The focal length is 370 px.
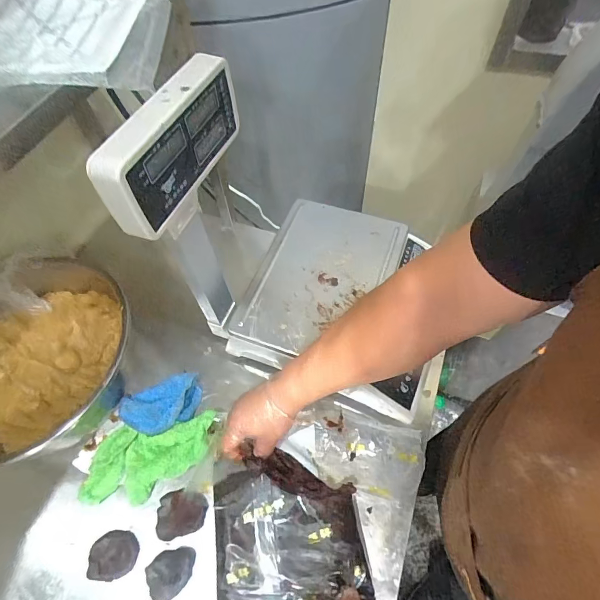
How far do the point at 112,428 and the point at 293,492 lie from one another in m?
0.346

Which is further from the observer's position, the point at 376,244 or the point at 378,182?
the point at 378,182

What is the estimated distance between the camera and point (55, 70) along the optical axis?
37.8 centimetres

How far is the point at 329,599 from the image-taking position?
451 mm

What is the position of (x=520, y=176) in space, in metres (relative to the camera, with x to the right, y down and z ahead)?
(0.422, -0.237, 0.708)

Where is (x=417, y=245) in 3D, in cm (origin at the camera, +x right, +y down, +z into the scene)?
(21.8, -10.2, 68.7)

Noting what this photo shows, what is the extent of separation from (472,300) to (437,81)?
3.374 ft

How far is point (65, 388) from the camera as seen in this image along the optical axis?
655mm

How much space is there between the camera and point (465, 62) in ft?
3.527

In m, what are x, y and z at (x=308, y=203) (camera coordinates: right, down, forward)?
(0.016, -0.183, 0.703)

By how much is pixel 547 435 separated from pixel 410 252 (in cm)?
48.4

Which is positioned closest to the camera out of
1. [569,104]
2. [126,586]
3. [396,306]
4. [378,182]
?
[396,306]

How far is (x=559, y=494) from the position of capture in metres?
0.219

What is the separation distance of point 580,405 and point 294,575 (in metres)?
0.413

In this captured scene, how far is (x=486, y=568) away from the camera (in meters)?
0.328

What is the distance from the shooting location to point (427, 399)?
643mm

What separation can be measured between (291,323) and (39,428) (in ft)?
1.551

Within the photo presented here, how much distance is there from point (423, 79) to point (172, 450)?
1.133 meters

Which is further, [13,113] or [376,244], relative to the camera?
[376,244]

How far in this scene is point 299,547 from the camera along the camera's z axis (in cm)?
47.4

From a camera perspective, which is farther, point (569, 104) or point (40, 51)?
point (569, 104)

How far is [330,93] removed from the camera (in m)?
1.244

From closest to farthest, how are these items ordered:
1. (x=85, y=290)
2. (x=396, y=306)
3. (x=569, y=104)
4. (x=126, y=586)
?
(x=396, y=306) → (x=126, y=586) → (x=569, y=104) → (x=85, y=290)
